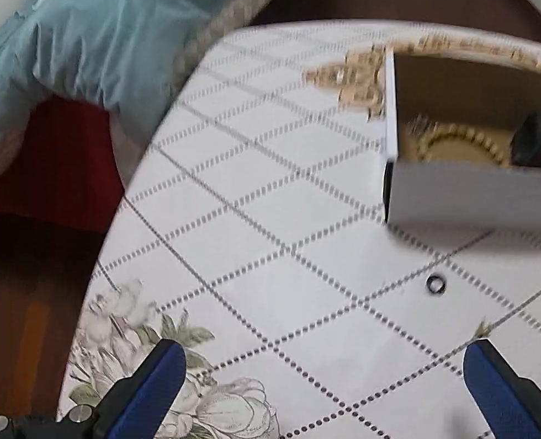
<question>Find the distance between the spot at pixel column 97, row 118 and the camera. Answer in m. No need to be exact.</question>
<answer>roughly 0.40 m</answer>
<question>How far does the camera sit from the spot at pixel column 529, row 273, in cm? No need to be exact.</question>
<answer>roughly 18 cm</answer>
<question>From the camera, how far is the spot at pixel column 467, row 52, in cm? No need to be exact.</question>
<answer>roughly 32 cm</answer>
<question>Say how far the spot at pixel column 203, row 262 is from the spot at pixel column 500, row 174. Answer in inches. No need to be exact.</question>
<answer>roughly 8 in</answer>
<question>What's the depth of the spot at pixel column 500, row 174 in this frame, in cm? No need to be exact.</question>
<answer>roughly 15 cm</answer>
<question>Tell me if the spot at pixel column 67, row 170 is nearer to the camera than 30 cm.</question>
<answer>no</answer>
